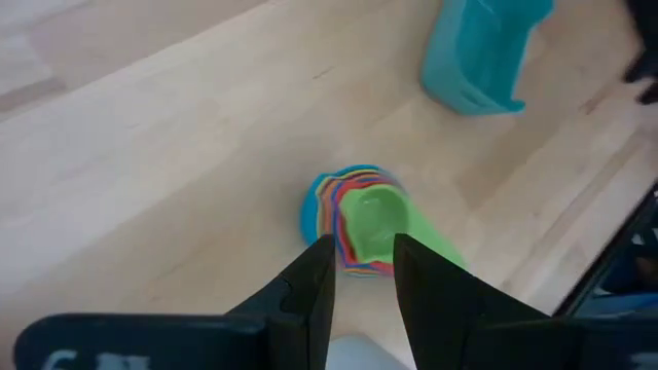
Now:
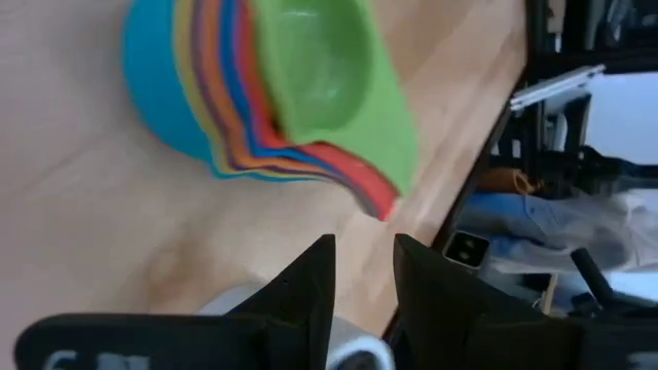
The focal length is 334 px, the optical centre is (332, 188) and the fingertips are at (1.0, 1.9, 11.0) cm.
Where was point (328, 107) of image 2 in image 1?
[383, 244]
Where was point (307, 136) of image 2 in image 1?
[369, 259]
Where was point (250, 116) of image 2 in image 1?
[342, 249]
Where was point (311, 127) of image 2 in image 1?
[372, 254]
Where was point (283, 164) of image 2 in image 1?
[360, 271]
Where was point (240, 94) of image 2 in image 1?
[337, 239]
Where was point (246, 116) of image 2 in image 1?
[341, 249]
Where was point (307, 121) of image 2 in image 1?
[370, 252]
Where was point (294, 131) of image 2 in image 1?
[358, 259]
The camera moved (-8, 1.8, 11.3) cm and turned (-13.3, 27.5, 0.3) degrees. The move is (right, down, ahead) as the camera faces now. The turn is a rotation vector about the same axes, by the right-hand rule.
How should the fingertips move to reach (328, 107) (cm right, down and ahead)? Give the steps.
In image 1: (383, 244)
Lens distortion: small
Corrected for the turn = (383, 244) rotated by (13.3, -27.5, -0.3) degrees = (218, 165)
Disparity in x = 218 − 328 = -110 px
Pixels from centre = 218 − 332 = -114 px
Depth = (focal length × move right − pixels from centre × move ahead) ÷ disparity = (334 × (-8) − (-114) × 11.3) ÷ (-110) = (-2672 − (-1288.2)) ÷ (-110) = -1383.8 ÷ (-110) = 12.6 cm
Right of the camera = (x − centre x) × depth ÷ focal length = (328 − 332) × 12.6 ÷ 334 = -0.2 cm
Down from the camera = (y − centre y) × depth ÷ focal length = (107 − 188) × 12.6 ÷ 334 = -3.1 cm
Offset = (right, down, depth) − fingertips = (-0.2, -3.1, 12.6) − (1.0, 1.9, 11.0) = (-1.2, -5.0, 1.6) cm
Would the fingertips close on that exact spot? no
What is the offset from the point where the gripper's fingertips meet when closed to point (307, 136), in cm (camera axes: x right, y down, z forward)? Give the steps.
In image 1: (369, 259)
Lens distortion: small
Corrected for the turn = (369, 259) rotated by (13.3, -27.5, -0.3) degrees = (203, 181)
Disparity in x = 203 − 307 = -104 px
Pixels from centre = 203 − 332 = -129 px
Depth = (focal length × move right − pixels from centre × move ahead) ÷ disparity = (334 × (-8) − (-129) × 11.3) ÷ (-104) = (-2672 − (-1457.7)) ÷ (-104) = -1214.3 ÷ (-104) = 11.7 cm
Right of the camera = (x − centre x) × depth ÷ focal length = (307 − 332) × 11.7 ÷ 334 = -0.9 cm
Down from the camera = (y − centre y) × depth ÷ focal length = (136 − 188) × 11.7 ÷ 334 = -1.8 cm
Offset = (right, down, depth) − fingertips = (-0.9, -1.8, 11.7) − (1.0, 1.9, 11.0) = (-1.9, -3.7, 0.7) cm
Would the fingertips close on that exact spot? no
